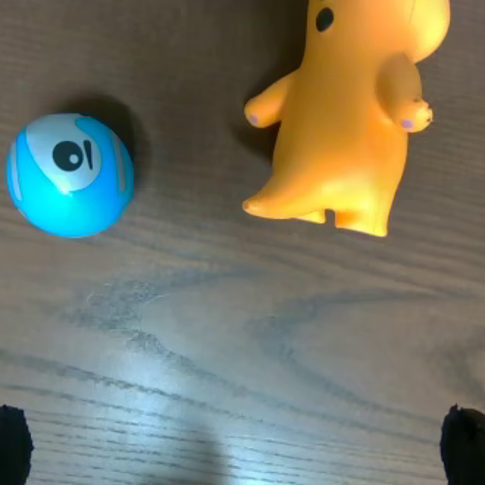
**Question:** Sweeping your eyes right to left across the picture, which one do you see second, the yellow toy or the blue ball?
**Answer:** the blue ball

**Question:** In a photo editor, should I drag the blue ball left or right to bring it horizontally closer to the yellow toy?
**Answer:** right

